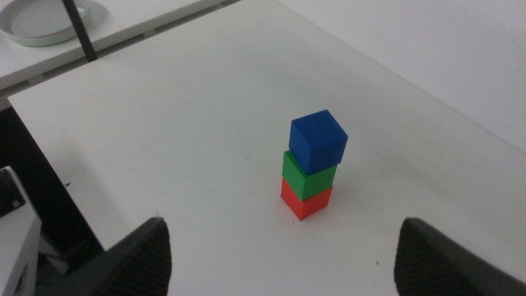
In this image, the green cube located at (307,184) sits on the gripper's right.
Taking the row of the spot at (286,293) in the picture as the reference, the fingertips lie above it.
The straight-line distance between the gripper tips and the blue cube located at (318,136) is 314 millimeters.
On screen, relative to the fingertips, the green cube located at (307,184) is higher.
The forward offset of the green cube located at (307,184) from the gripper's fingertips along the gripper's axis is 322 millimeters.
